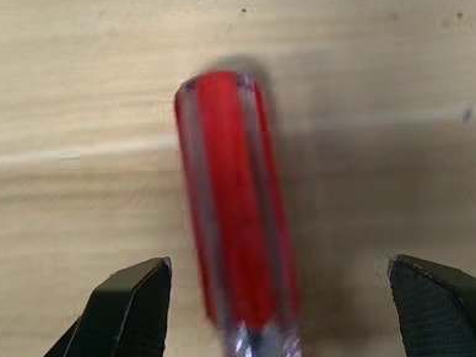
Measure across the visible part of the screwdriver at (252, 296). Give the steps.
Actual size ≈ 2.2 cm
Edge pixels: (205, 304), (297, 290)
Size in the image = sqrt((297 - 205)^2 + (304 - 290)^2) = 93 px
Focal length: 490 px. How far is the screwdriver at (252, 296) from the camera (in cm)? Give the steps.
Depth = focal length * actual size / size in the image = 490 * 2.2 / 93 = 11.6 cm
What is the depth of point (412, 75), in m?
0.129
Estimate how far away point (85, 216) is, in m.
0.129
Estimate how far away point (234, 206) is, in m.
0.114
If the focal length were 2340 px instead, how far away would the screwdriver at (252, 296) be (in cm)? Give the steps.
Depth = focal length * actual size / size in the image = 2340 * 2.2 / 93 = 55.4 cm
